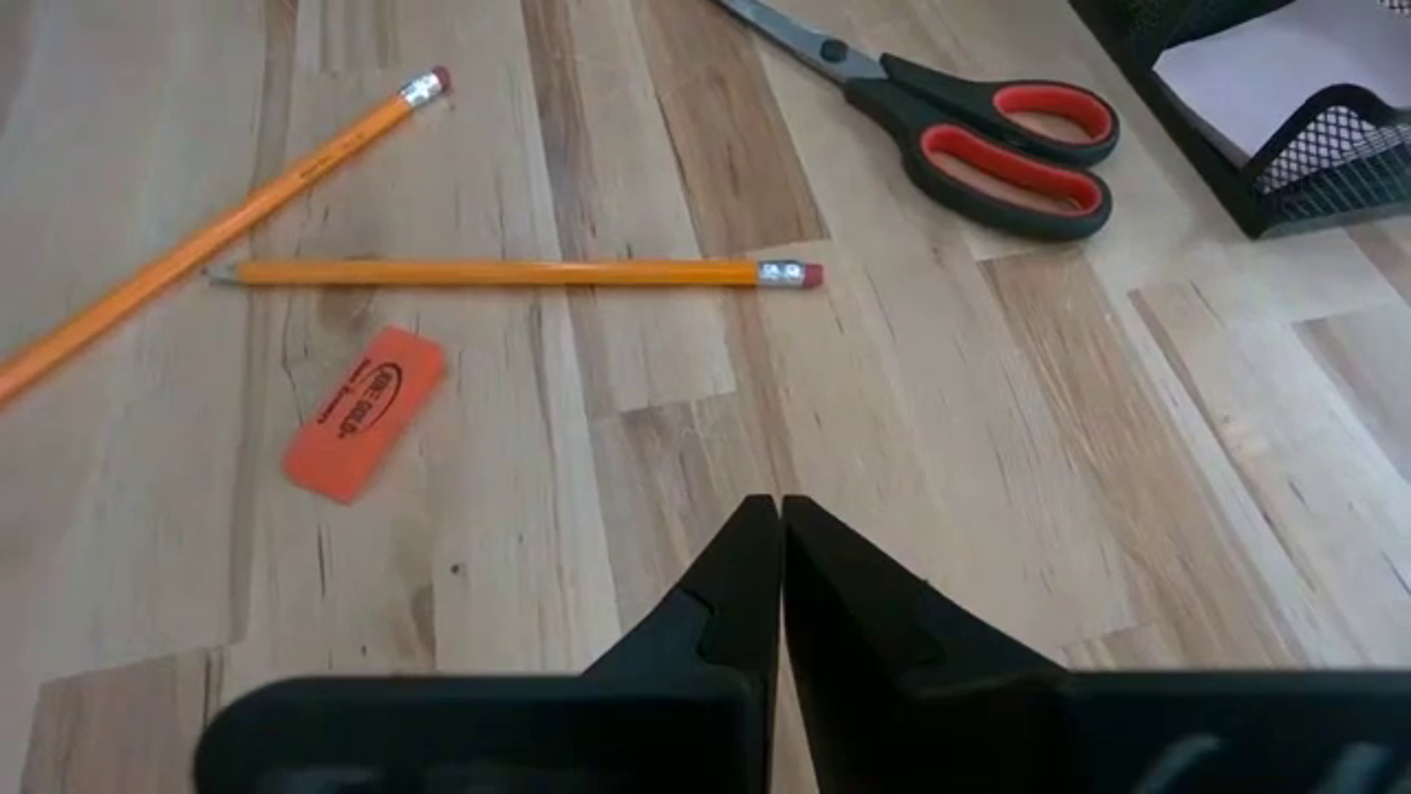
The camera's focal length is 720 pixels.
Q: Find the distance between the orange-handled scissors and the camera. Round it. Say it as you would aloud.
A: Twenty-five centimetres.
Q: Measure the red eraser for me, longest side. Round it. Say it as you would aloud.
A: Five centimetres.
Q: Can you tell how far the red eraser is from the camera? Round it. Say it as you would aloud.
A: Nineteen centimetres.
